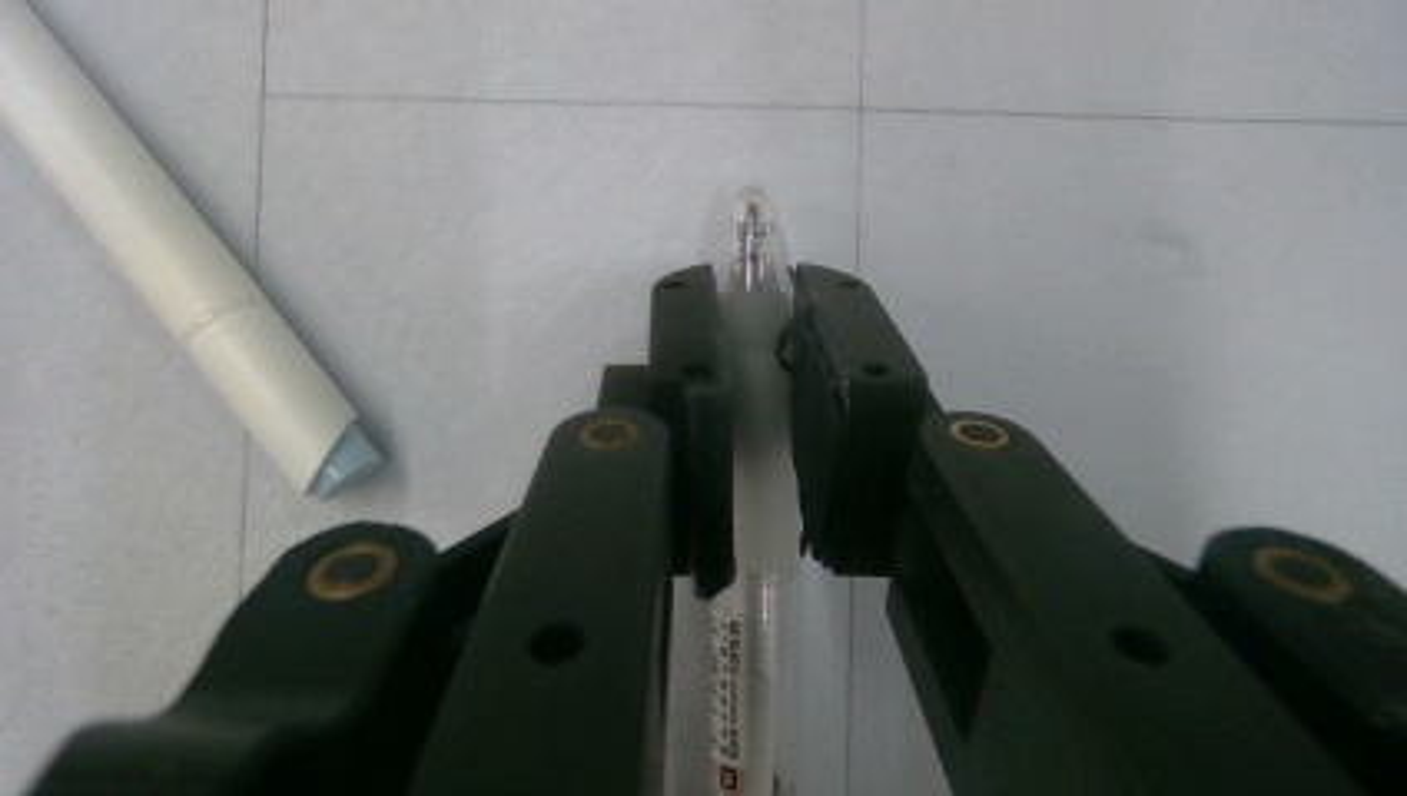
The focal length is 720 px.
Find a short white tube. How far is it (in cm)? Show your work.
Location: (207, 303)
Edges: (132, 281), (205, 223)
Size in the image = √((205 − 132)² + (281 − 223)²) = 93 px
True size ≈ 1.3 cm
Distance from the camera = focal length × true size ÷ size in the image = 720 × 1.3 ÷ 93 = 10.1 cm
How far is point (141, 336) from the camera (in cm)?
11.1
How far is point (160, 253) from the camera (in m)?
0.10
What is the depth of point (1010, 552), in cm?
6.4
